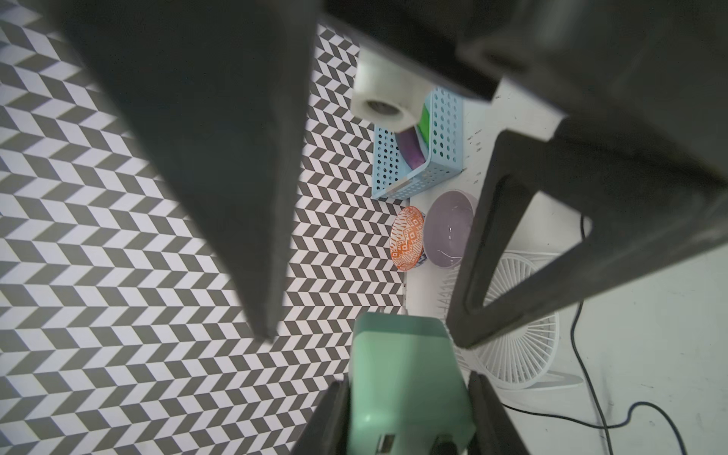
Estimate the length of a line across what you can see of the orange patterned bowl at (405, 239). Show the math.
True size ≈ 11.7 cm
Opposite edges: (405, 207), (408, 269)
Apparent size = √((408 - 405)² + (269 - 207)²) = 62 px
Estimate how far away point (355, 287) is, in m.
0.55
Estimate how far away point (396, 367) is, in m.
0.08
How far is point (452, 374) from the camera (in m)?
0.08
